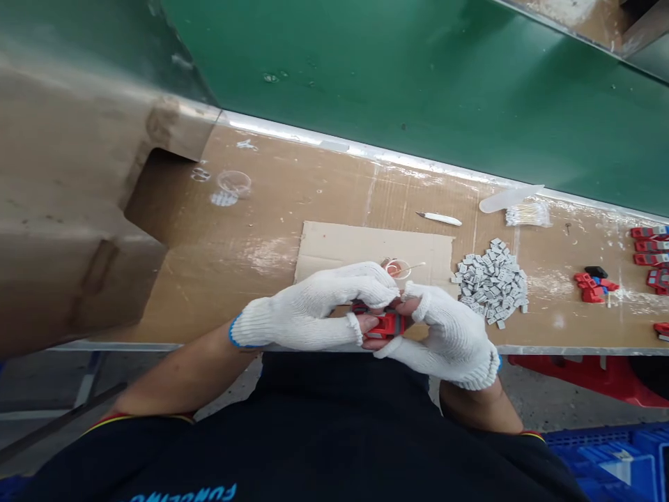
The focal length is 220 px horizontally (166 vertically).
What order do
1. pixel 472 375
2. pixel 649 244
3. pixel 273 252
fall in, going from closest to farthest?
pixel 472 375 → pixel 273 252 → pixel 649 244

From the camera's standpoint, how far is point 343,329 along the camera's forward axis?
166 millimetres

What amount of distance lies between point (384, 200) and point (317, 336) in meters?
0.280

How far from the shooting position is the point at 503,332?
332 mm

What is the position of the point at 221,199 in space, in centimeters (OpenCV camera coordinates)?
(-14.8, -9.2, 32.9)

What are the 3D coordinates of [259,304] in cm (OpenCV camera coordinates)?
(-6.8, 6.6, 21.9)

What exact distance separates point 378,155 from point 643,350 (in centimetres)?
79.0

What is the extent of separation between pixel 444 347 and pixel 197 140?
42.2 cm

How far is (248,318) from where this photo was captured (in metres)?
0.208

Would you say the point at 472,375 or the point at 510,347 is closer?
the point at 472,375

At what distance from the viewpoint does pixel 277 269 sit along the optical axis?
0.323 metres

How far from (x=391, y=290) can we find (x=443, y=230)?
0.245 metres

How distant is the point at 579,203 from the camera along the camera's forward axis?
0.390 m

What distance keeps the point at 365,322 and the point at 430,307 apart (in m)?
0.055

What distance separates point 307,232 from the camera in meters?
0.328

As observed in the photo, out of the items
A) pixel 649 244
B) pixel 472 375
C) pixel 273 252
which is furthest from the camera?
pixel 649 244

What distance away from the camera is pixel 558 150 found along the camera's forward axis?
0.406 meters

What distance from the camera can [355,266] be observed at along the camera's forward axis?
7.50 inches

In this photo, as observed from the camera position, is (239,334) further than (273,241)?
No

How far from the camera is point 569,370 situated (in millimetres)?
930

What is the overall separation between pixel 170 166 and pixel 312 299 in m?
0.318

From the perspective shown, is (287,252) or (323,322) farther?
(287,252)

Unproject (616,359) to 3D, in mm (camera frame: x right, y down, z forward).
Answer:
(1111, 573, 669)
